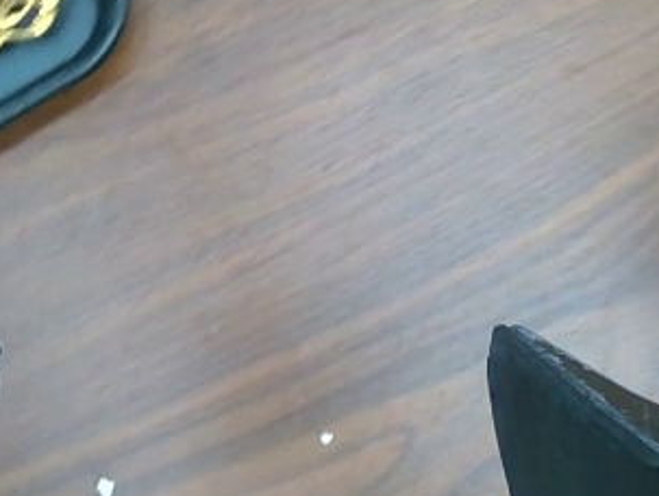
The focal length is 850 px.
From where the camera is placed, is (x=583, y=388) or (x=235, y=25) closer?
(x=583, y=388)

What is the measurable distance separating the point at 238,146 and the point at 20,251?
0.312ft

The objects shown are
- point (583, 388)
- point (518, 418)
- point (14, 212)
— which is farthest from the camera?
point (14, 212)

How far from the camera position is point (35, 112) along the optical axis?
32.9 centimetres

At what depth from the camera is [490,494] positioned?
1.123 ft

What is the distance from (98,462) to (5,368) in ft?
0.17

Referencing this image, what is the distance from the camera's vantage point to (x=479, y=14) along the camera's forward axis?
347mm

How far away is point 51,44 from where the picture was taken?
0.33 m

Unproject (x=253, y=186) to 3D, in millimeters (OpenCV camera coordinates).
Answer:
(-31, -25, 337)

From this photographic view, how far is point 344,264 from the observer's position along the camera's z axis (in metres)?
0.34

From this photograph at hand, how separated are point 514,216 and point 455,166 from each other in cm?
3.1

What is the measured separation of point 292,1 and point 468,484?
205 mm

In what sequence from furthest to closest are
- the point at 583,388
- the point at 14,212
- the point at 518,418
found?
1. the point at 14,212
2. the point at 518,418
3. the point at 583,388

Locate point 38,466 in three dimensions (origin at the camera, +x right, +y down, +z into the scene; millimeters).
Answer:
(-113, 84, 327)

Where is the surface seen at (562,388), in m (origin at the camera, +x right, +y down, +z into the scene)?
(0.030, 0.018, 0.114)

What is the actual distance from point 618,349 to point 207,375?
165 millimetres

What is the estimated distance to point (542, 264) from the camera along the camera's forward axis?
0.35m

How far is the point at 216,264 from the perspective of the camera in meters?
0.34

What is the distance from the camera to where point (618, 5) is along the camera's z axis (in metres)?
0.35

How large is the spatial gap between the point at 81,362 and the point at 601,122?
0.23 meters

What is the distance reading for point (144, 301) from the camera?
13.07 inches

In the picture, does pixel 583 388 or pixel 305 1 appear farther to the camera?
pixel 305 1

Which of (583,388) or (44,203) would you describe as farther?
(44,203)
